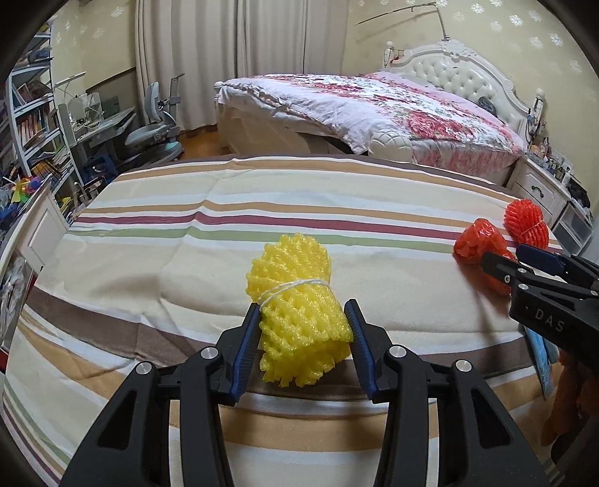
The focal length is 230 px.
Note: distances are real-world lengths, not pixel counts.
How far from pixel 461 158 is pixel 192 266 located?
0.84 metres

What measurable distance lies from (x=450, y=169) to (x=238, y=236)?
733 millimetres

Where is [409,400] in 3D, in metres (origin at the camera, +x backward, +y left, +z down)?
(-0.050, -0.030, 0.042)

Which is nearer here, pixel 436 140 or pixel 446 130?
pixel 436 140

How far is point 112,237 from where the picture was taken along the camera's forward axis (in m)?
0.19

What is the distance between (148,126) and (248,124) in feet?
3.81

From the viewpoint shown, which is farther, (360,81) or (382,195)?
(360,81)

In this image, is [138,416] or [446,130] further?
[446,130]

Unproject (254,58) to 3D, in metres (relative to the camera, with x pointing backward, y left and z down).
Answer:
(-1.809, 0.528, -2.109)

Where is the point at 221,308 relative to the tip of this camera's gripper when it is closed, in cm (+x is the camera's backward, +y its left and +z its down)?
(-1.3, 5.4, 0.3)

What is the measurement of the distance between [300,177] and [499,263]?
0.22 meters

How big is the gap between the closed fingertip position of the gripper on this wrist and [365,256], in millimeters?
77

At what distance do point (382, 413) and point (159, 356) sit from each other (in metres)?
0.14

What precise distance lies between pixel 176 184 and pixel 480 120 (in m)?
1.69

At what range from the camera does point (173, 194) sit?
9.38 inches

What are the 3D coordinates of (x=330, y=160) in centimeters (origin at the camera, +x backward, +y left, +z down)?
(-28.9, -3.7, -12.2)

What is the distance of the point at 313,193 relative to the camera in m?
0.23

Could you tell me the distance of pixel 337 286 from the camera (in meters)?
0.16

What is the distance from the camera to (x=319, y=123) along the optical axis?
1.695 feet

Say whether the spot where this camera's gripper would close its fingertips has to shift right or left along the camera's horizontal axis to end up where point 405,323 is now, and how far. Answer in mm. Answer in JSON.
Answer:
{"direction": "right", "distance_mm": 70}

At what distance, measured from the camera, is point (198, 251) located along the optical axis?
17.6cm

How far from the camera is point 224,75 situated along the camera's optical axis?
1815 millimetres

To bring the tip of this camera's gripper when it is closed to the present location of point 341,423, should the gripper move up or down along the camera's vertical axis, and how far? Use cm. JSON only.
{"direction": "down", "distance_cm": 5.8}

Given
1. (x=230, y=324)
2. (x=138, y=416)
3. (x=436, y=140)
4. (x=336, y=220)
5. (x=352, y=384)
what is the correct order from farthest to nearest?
1. (x=436, y=140)
2. (x=336, y=220)
3. (x=230, y=324)
4. (x=352, y=384)
5. (x=138, y=416)

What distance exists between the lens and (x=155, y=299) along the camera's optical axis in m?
0.14

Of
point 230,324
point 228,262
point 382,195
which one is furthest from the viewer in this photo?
point 382,195

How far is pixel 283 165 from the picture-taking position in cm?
27.9
